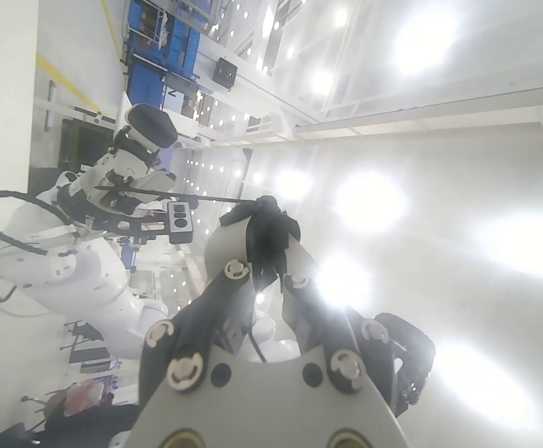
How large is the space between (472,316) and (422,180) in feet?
4.11

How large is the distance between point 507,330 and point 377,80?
280.7cm

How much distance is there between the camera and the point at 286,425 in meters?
0.05

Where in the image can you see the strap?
[178,194]

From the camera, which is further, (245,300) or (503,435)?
(503,435)

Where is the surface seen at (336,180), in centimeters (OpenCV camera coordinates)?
(92.6, -62.2, 300.9)

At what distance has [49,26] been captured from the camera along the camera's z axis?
1.59 meters

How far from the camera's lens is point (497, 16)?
69.39 inches

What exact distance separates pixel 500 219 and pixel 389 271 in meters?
0.97

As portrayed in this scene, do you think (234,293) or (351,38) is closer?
(234,293)

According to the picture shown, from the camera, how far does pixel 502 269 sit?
1.57 m

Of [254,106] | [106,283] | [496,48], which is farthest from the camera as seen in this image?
[254,106]

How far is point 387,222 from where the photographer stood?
7.509ft

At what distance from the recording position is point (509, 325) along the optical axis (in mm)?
1509

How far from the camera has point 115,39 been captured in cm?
350.2

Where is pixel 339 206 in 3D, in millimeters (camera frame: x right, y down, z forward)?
(912, -236, 2838)

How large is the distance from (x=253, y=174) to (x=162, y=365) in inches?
213.37

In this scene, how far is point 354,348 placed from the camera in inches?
2.68
